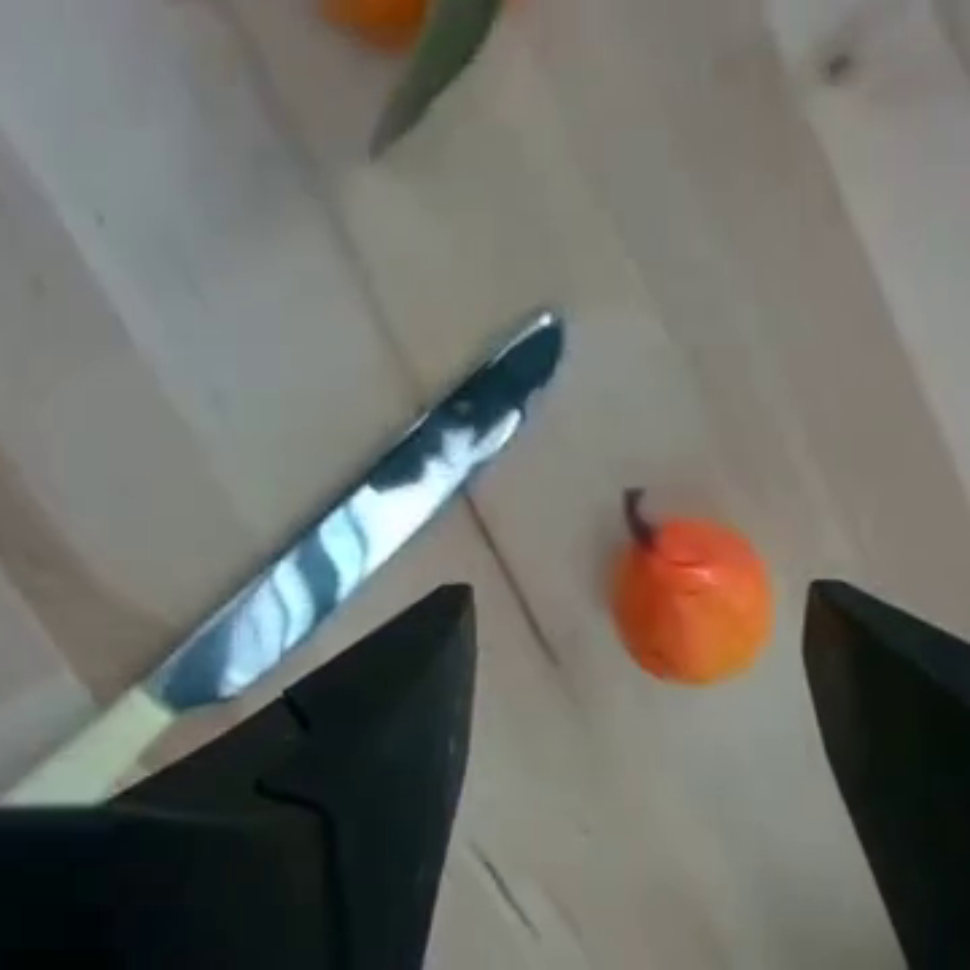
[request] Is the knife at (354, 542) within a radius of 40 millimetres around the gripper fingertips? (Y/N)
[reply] N
